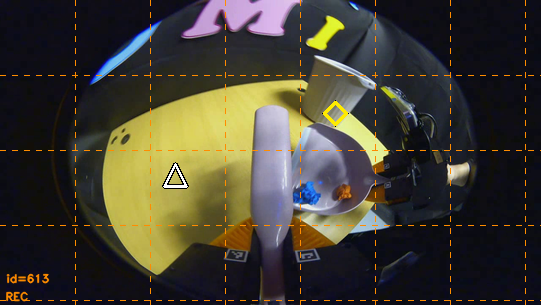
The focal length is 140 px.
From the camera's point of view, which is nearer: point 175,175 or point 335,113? point 175,175
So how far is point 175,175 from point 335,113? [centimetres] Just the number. 46.8
